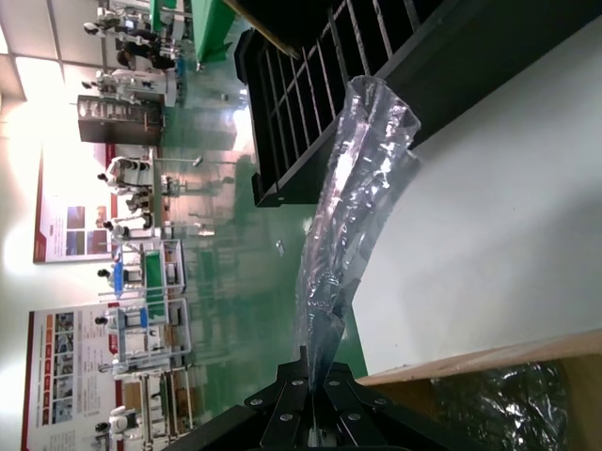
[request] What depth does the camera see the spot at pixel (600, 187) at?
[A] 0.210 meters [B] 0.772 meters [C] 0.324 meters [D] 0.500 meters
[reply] [C]
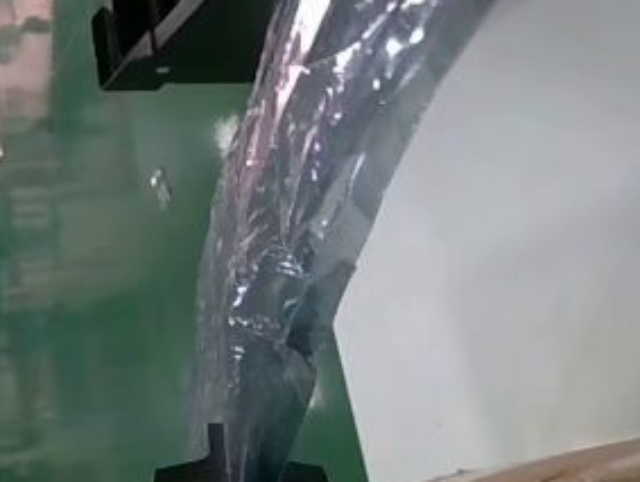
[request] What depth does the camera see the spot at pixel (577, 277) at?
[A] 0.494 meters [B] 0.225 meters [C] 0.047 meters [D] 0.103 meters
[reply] [A]
